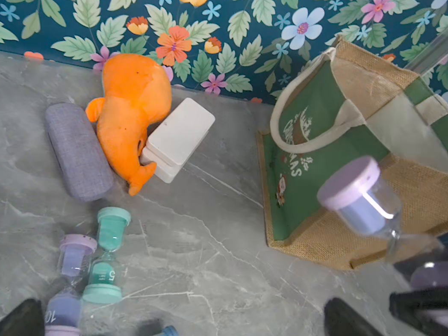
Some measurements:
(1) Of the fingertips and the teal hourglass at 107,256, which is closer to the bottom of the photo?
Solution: the fingertips
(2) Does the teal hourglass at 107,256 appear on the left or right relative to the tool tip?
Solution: left
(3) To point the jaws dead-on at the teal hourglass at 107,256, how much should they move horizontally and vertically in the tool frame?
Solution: left by 9.8 cm / down by 18.0 cm
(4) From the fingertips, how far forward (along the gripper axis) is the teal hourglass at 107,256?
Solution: 19.6 cm
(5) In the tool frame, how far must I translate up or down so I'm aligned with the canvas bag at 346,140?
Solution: down by 6.7 cm
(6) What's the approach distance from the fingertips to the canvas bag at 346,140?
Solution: 26.6 cm
